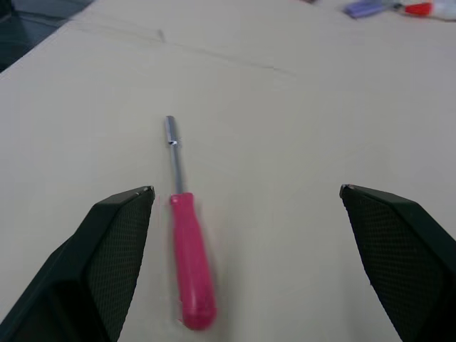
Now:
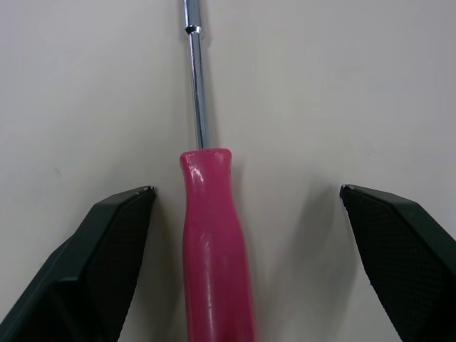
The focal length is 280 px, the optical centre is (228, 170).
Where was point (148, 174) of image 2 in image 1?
[162, 206]
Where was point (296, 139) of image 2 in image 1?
[236, 186]
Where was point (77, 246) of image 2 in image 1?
on the gripper
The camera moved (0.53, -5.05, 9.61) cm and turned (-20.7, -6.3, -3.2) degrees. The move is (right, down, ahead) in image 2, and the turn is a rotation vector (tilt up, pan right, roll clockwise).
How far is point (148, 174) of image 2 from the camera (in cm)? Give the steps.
Same point in image 1: (162, 206)
Lens distortion: small
Without the rotation = (162, 206) rotated by (20.7, 6.3, 3.2) degrees = (194, 101)
Parallax in y = 101 - 174 = -73 px
Pixels from centre = 101 - 170 = -69 px
Depth = (focal length * move down - pixels from centre * move ahead) / parallax = (280 * (-5.05) - (-69) * 9.61) / (-73) = (-1414 - (-663.09)) / (-73) = -750.91 / (-73) = 10.3 cm
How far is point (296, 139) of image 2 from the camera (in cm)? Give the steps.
Same point in image 1: (236, 186)
Lens distortion: small
Without the rotation = (236, 186) rotated by (20.7, 6.3, 3.2) degrees = (270, 83)
Parallax in y = 83 - 139 = -56 px
Pixels from centre = 83 - 170 = -87 px
Depth = (focal length * move down - pixels from centre * move ahead) / parallax = (280 * (-5.05) - (-87) * 9.61) / (-56) = (-1414 - (-836.07)) / (-56) = -577.93 / (-56) = 10.3 cm
